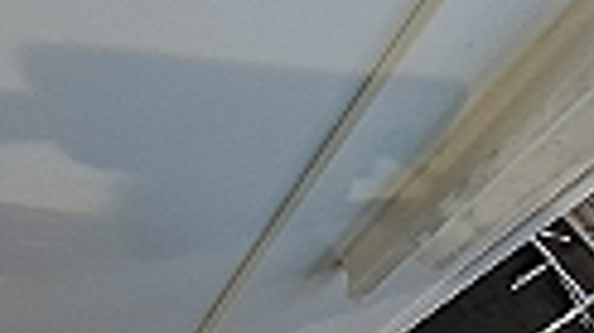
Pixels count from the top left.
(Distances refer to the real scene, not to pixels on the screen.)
<question>Find the distance between the spot at (x=466, y=156) and the spot at (x=427, y=98). Round it.</question>
<answer>4 centimetres</answer>
<question>Less than 24 centimetres from the camera: is that where the spot at (x=466, y=156) is? True or false?</question>
<answer>true</answer>
<question>How far away does the spot at (x=427, y=98) sit from the point where this was shot? Round it.</question>
<answer>17 centimetres</answer>
